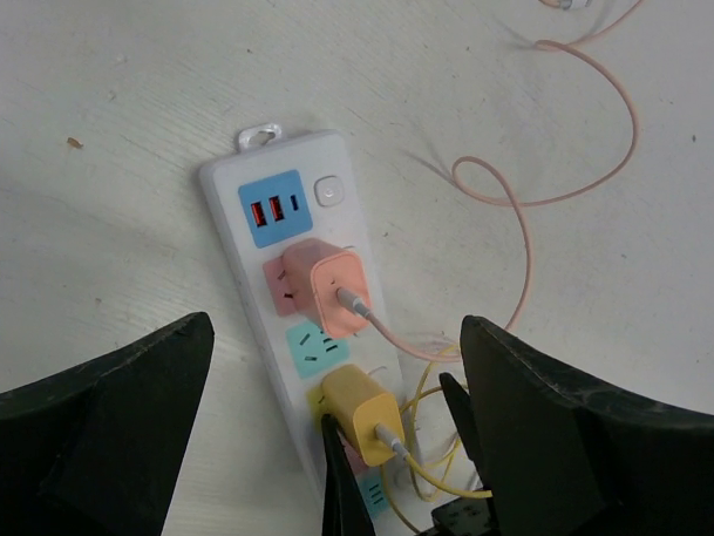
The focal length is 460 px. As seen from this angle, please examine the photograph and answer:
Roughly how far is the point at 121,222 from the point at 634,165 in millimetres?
425

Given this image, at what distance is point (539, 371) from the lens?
9.5cm

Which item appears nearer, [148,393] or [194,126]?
[148,393]

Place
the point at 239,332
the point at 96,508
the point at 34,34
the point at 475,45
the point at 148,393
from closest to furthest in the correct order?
the point at 96,508 → the point at 148,393 → the point at 34,34 → the point at 239,332 → the point at 475,45

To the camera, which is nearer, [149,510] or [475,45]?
[149,510]

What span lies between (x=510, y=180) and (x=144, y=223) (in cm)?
26.1

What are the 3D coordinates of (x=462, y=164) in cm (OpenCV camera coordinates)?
(7.6, -7.4, 33.2)

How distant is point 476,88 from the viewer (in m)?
0.325

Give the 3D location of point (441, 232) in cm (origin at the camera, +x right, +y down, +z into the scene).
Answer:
(6.1, -2.5, 33.5)

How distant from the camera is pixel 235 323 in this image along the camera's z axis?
0.277 metres

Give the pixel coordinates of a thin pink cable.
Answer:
(633, 120)

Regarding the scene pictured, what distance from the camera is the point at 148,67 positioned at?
0.756 ft

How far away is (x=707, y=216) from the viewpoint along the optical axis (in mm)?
493

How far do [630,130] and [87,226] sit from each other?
431 millimetres

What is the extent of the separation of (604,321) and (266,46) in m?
0.389

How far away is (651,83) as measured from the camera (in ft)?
1.345

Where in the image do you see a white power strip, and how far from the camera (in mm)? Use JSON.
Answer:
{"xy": [256, 164], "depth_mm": 240}

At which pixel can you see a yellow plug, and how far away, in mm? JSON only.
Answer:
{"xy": [361, 413], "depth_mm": 245}

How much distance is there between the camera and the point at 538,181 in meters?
0.369

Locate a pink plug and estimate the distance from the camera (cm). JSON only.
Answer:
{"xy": [325, 283], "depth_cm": 21.9}

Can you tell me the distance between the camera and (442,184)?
1.073 ft
